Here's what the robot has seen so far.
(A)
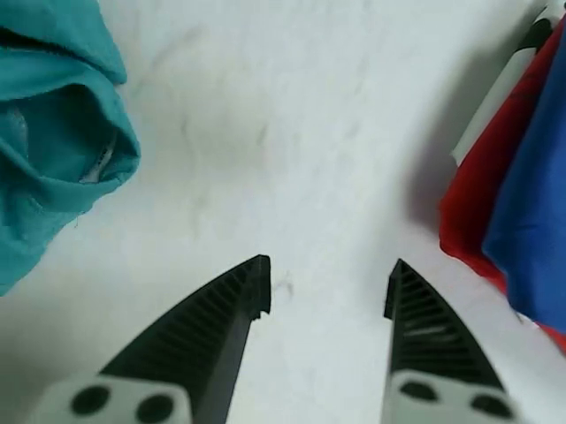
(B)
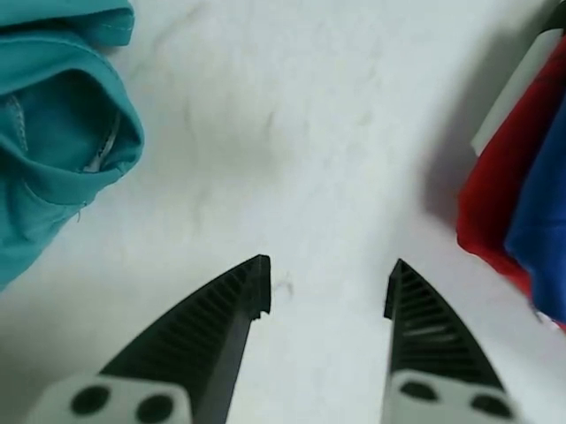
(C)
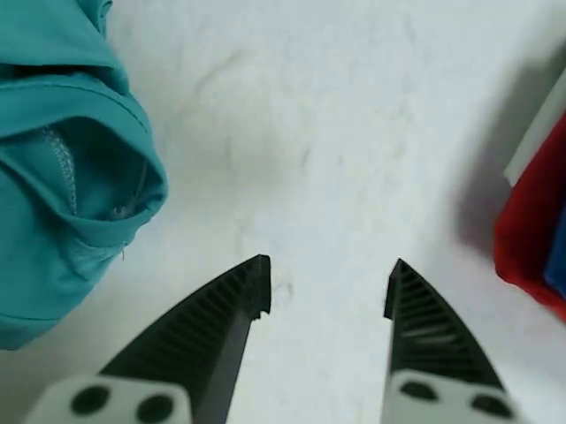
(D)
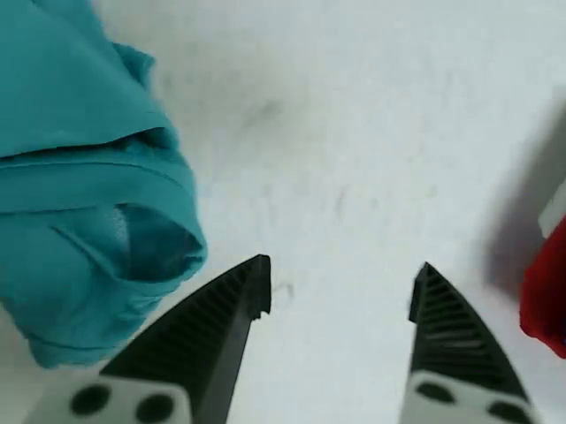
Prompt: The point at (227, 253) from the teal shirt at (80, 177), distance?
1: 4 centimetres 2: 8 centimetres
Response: 2

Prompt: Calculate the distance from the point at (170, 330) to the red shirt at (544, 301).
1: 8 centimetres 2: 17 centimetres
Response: 2

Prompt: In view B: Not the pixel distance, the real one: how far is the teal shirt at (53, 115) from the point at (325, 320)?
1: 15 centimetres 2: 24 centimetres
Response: 1

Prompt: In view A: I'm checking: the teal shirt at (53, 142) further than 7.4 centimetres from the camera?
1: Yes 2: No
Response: 1

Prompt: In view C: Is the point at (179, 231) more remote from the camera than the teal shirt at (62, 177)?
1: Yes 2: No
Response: 1

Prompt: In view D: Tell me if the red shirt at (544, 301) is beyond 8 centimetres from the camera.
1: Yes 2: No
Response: 1

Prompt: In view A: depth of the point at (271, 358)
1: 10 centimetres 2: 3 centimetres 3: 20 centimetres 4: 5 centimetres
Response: 3

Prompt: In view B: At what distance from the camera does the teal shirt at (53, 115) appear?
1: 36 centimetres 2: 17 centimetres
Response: 2

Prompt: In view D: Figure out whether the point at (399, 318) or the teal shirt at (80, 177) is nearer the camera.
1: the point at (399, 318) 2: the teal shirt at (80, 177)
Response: 2

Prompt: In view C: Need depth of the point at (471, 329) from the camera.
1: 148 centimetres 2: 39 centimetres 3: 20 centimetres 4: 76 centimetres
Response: 3

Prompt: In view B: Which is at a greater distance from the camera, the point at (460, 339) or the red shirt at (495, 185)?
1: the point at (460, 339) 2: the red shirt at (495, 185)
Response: 2

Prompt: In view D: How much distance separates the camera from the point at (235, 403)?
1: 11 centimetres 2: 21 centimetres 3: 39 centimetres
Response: 2

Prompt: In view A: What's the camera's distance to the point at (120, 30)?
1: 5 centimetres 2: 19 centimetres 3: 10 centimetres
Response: 2

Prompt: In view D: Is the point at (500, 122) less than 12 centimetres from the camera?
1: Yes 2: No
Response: 2

